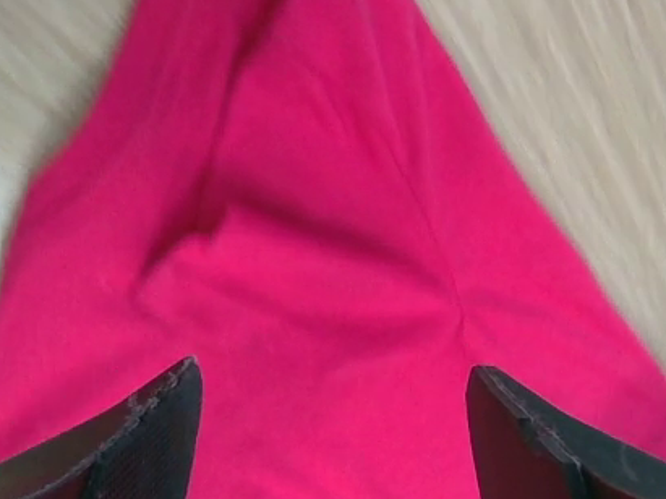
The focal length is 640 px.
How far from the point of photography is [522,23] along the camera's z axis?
1.083 ft

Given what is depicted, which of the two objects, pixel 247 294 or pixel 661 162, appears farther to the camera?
pixel 661 162

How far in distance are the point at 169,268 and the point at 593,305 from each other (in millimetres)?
303

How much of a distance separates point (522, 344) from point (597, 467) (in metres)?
0.342

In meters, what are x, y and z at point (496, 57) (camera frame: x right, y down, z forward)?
(0.084, -0.098, 0.329)

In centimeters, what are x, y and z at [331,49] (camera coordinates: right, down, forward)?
(-0.1, -8.4, 27.5)

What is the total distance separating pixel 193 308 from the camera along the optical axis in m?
0.284

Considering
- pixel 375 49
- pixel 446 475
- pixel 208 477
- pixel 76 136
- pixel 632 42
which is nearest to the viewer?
pixel 76 136

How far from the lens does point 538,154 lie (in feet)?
1.206

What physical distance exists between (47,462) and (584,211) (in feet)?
1.245

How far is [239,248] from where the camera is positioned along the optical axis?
28.3cm

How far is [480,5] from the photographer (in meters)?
0.315

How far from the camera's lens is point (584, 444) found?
9.1cm

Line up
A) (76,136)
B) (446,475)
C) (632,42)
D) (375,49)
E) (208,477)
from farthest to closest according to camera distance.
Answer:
(446,475)
(632,42)
(208,477)
(375,49)
(76,136)

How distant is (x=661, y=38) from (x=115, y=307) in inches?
13.70

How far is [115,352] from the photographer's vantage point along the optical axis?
10.66 inches

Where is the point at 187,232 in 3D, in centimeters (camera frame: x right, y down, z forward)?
(-6.2, -0.7, 27.3)

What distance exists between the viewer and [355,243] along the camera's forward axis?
0.316 m

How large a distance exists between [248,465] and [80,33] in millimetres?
221

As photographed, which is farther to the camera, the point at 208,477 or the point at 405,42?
the point at 208,477

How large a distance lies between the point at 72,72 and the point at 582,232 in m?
0.314

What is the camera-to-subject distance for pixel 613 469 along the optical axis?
0.081 m
